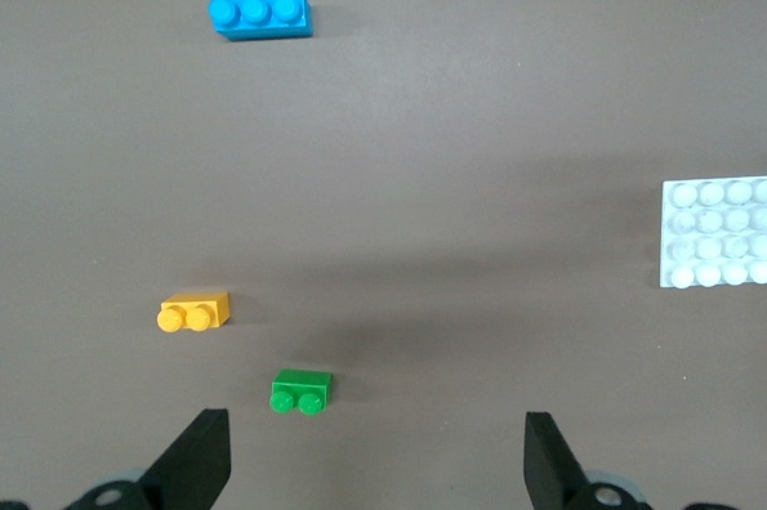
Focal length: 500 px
In the gripper's forward direction, the gap from the tips to the green block located at (297,388) measures 39 centimetres.
Distance from the claw tips to the yellow block located at (203,311) is estimated at 44 centimetres.
Compared with the jaws, the green block located at (297,388) is off to the left.
